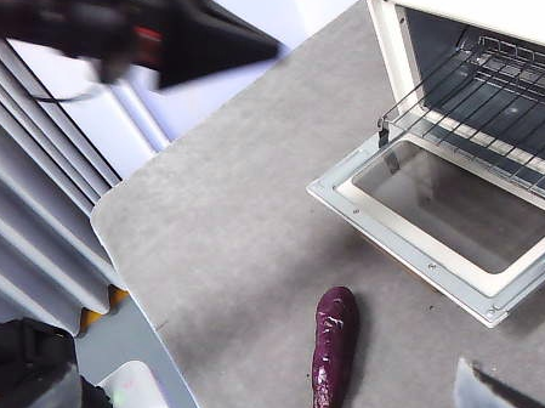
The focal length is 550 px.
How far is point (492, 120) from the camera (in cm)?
63.0
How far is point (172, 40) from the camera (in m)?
0.339
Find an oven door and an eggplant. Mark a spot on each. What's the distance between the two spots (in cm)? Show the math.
Oven door: pixel (460, 232), depth: about 59.4 cm
Eggplant: pixel (333, 358), depth: about 52.9 cm
Offset across the image: about 19.3 cm
Depth offset = 59.4 - 52.9 = 6.5 cm
Total distance = sqrt(offset across the image^2 + depth offset^2) = sqrt(19.3^2 + 6.5^2) = 20.4 cm
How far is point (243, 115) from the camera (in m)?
0.884
